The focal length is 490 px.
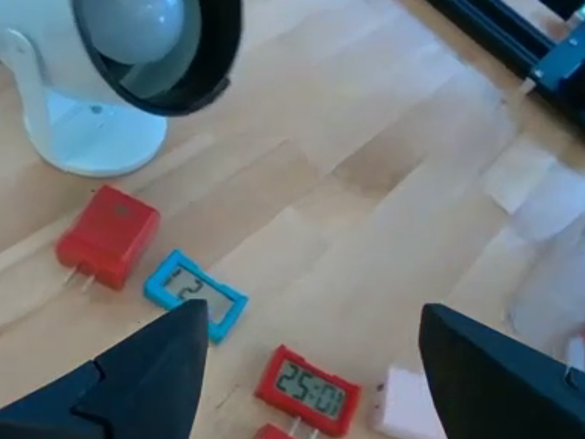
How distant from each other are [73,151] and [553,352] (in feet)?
1.343

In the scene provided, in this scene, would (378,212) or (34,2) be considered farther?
(378,212)

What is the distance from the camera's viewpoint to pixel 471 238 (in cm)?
44.6

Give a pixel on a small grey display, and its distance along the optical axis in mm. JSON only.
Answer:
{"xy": [310, 387], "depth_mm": 319}

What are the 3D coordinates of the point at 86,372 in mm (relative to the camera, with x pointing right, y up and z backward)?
(-30, -22, -68)

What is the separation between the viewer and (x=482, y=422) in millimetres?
81

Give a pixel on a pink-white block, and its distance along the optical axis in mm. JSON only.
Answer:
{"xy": [402, 404], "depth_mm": 319}

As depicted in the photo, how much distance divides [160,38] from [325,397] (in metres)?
0.240

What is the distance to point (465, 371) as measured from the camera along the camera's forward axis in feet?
0.282

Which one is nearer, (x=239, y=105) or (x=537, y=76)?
(x=239, y=105)

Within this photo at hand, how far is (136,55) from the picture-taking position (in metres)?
0.275

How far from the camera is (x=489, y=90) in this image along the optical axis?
22.41 inches

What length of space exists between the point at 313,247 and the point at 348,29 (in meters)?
0.281

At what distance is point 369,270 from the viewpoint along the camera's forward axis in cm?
39.4

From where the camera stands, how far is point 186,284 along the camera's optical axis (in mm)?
328

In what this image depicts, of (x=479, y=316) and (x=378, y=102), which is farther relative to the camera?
(x=378, y=102)

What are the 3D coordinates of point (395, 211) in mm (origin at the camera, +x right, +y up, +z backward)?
(89, 7, -434)

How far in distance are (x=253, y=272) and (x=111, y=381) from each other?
29.6 cm

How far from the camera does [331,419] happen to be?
31.2 centimetres

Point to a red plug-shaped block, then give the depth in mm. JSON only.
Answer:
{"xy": [108, 238], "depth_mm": 310}

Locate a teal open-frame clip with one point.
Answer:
(197, 288)
